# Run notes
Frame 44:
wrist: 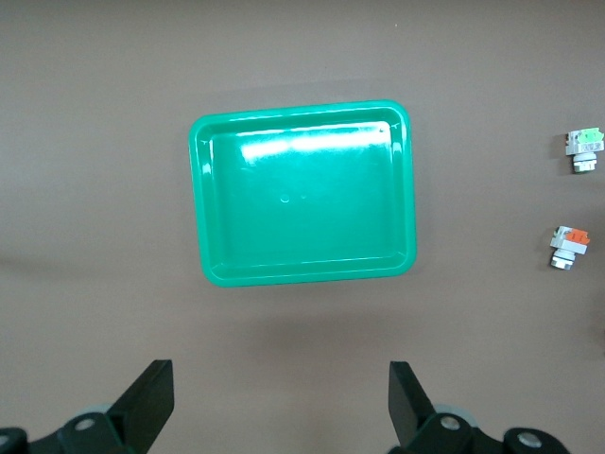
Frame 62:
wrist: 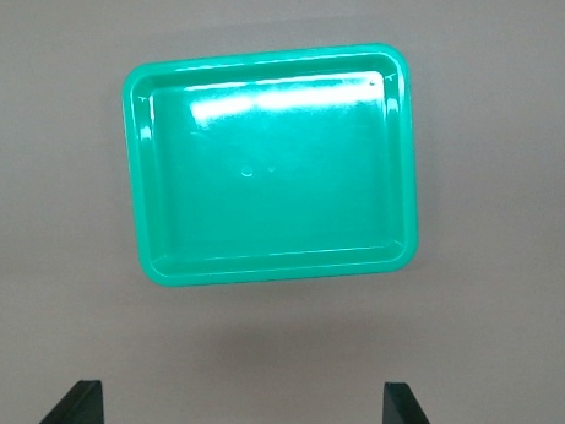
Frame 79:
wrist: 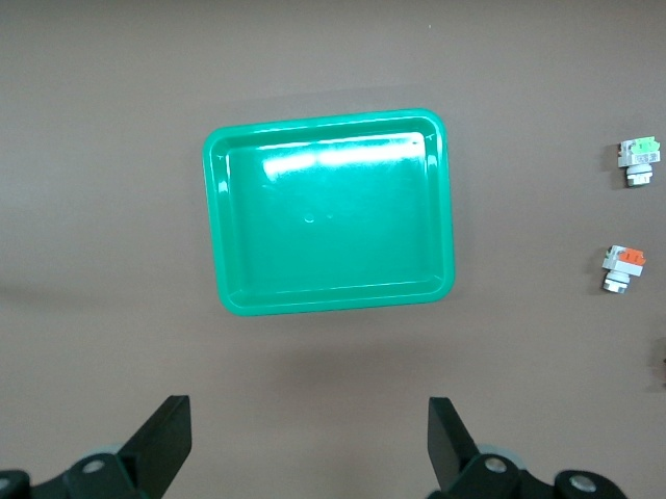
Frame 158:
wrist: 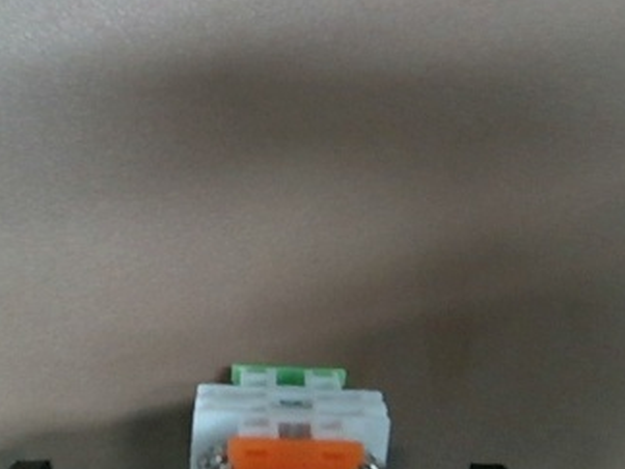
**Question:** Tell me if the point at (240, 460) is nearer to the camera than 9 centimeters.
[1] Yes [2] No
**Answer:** [2] No

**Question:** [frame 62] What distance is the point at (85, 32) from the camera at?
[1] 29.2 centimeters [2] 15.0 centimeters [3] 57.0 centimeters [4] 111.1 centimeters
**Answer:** [3] 57.0 centimeters

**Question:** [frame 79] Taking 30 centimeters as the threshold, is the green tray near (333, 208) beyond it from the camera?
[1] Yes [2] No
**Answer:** [1] Yes

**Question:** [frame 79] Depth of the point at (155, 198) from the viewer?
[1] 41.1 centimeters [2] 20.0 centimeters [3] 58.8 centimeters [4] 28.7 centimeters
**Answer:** [3] 58.8 centimeters

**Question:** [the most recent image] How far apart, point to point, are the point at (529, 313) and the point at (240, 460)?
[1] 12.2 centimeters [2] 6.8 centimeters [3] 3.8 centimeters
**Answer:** [2] 6.8 centimeters

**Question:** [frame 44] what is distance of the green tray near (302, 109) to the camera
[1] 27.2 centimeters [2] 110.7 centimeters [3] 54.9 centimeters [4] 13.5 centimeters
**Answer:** [3] 54.9 centimeters

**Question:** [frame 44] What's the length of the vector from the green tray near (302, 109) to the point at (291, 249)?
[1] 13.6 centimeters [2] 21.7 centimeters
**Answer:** [2] 21.7 centimeters

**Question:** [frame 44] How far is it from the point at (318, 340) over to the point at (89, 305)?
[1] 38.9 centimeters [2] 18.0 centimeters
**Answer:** [1] 38.9 centimeters

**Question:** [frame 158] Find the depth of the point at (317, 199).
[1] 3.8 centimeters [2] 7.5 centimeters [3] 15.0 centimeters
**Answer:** [3] 15.0 centimeters

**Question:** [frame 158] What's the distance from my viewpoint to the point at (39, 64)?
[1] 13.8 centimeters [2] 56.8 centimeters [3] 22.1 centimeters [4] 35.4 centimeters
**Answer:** [1] 13.8 centimeters

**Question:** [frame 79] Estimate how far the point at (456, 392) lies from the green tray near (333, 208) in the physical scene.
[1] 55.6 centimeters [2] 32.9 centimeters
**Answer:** [2] 32.9 centimeters

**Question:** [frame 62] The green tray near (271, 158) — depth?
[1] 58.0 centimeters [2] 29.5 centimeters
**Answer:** [1] 58.0 centimeters

